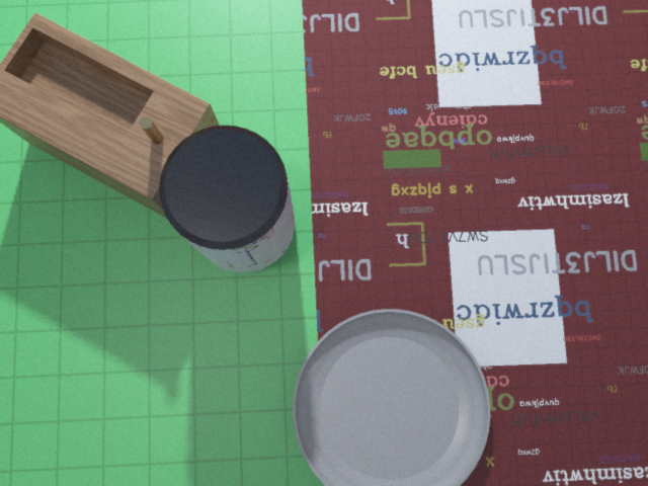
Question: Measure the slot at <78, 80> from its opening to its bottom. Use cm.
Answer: about 1.8 cm

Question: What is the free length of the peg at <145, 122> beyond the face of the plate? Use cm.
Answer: about 2.8 cm

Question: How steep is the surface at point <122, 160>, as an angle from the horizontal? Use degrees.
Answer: about 0°

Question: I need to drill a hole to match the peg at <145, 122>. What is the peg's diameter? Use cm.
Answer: about 0.8 cm

